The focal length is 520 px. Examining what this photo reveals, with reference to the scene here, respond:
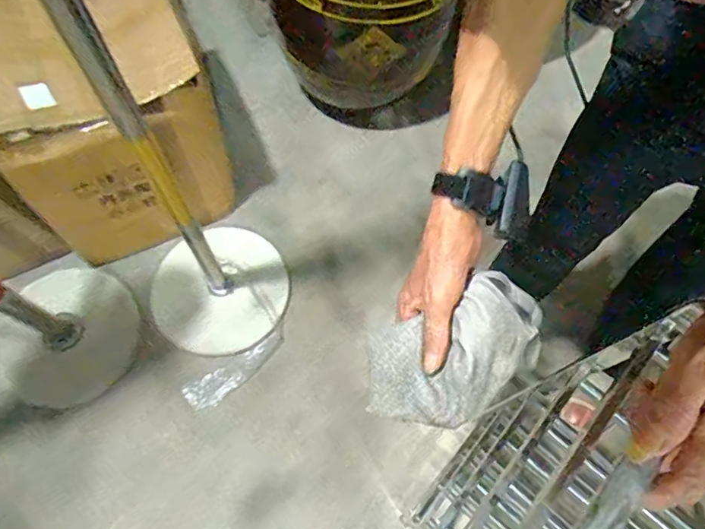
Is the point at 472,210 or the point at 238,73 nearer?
the point at 472,210

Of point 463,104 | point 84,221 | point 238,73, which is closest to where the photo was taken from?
point 463,104

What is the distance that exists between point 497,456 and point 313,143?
37.18 inches

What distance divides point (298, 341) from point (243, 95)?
0.722 metres

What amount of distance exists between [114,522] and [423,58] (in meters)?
1.175

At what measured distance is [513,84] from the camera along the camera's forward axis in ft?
1.423

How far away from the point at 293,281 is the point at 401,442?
411mm

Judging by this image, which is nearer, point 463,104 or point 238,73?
point 463,104

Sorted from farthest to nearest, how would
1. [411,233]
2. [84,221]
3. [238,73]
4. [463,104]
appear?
[238,73] > [411,233] > [84,221] > [463,104]

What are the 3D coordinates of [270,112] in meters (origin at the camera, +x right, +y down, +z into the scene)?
(-0.220, -0.413, 1.413)

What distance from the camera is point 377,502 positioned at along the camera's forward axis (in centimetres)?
101.7

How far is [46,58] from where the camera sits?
3.369 ft

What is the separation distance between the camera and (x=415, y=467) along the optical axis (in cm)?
104.5

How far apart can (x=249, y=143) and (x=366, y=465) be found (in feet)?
2.741

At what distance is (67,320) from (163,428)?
313 millimetres

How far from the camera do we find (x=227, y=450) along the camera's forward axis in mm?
1048

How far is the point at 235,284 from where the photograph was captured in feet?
3.853

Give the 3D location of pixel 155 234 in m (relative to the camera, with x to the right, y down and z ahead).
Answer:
(-0.442, -0.068, 1.187)

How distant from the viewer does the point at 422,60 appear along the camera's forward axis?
123.4 cm

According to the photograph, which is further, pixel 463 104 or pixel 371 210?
pixel 371 210

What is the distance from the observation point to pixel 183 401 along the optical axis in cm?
108.9

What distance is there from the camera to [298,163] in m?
1.341

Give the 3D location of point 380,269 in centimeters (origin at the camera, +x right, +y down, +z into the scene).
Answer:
(6.5, 1.1, 117.4)
